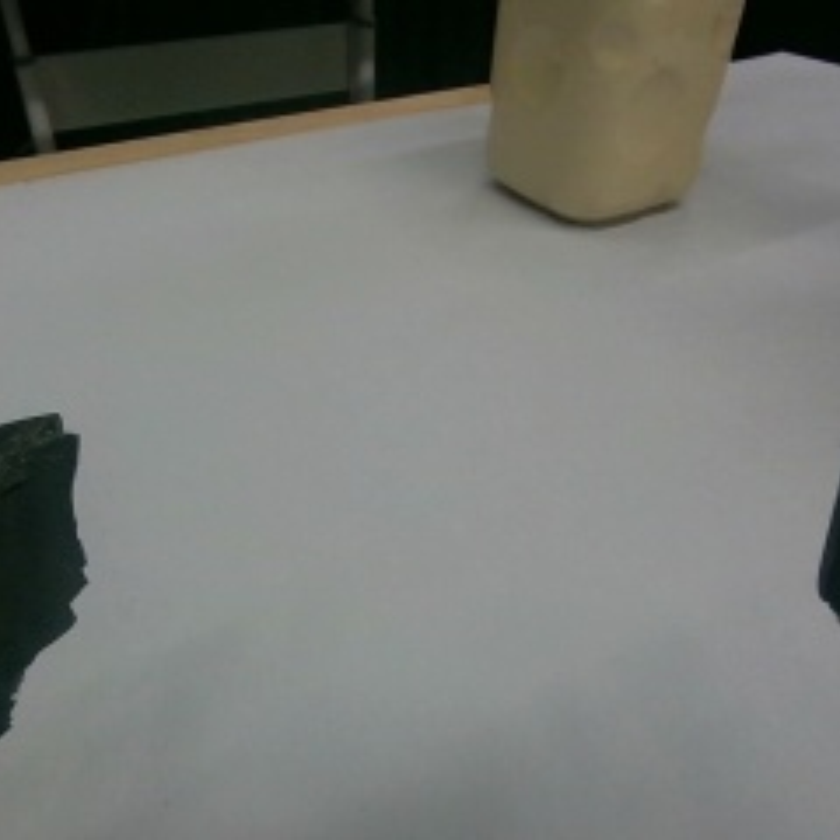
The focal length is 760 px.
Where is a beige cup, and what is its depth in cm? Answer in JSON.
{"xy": [607, 64], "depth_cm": 30.1}
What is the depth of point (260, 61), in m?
1.720
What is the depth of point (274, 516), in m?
0.203
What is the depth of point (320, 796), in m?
0.146
